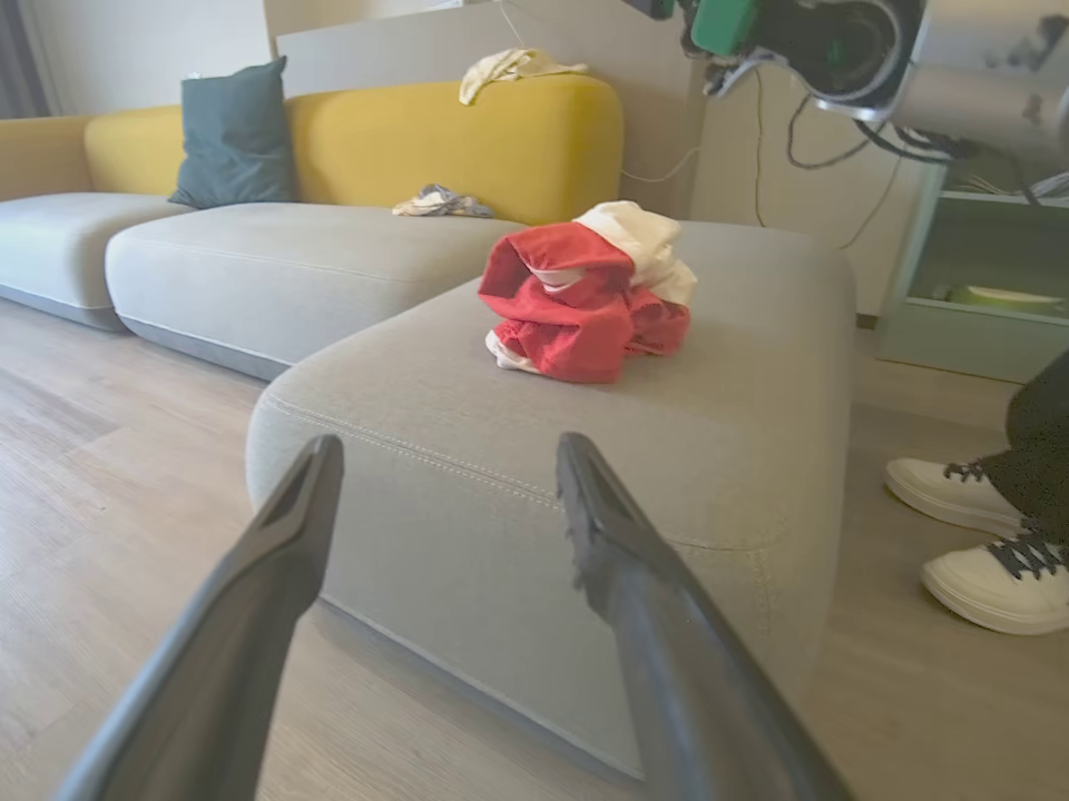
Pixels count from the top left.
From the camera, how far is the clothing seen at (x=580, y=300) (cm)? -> 50.0 centimeters.
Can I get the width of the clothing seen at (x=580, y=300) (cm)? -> 20.5 centimeters.
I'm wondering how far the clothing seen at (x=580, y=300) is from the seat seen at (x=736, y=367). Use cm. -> 16.9 centimeters.
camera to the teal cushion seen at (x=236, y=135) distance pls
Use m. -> 1.610 meters.
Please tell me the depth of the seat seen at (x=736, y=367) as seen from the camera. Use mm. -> 525 millimeters.
